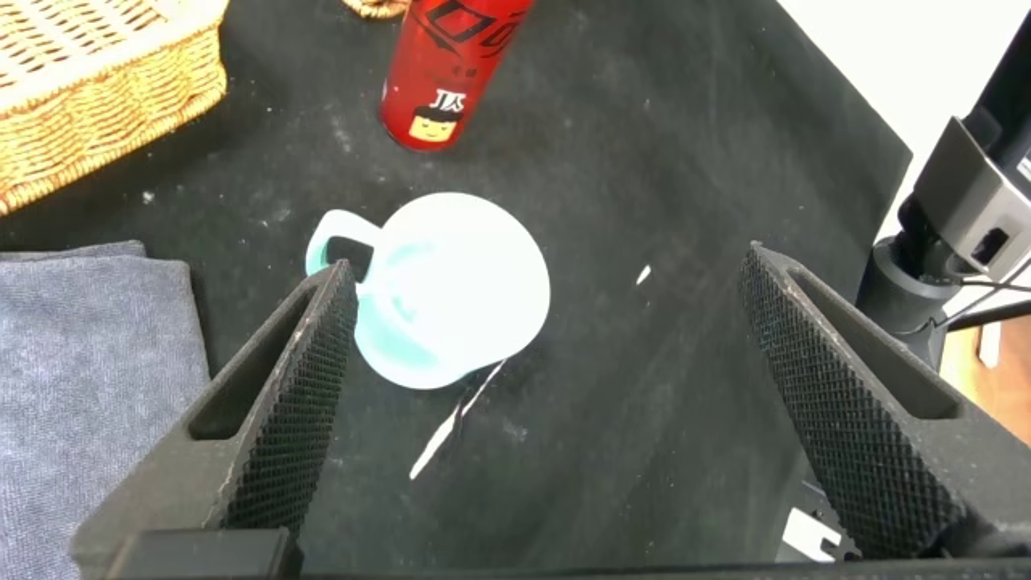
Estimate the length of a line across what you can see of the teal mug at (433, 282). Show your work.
True size ≈ 7.6 cm
Edges: (399, 208), (473, 370)
Size in pixels = √((473 - 399)² + (370 - 208)²) = 178 px
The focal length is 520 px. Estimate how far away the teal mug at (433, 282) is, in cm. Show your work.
Depth = focal length · true size / size in pixels = 520 · 7.6 / 178 = 22.2 cm
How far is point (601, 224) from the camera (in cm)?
39.8
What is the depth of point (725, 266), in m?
0.44
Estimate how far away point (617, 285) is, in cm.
38.4
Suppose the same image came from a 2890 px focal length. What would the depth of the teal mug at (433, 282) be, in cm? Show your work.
Depth = focal length · true size / size in pixels = 2890 · 7.6 / 178 = 123.4 cm
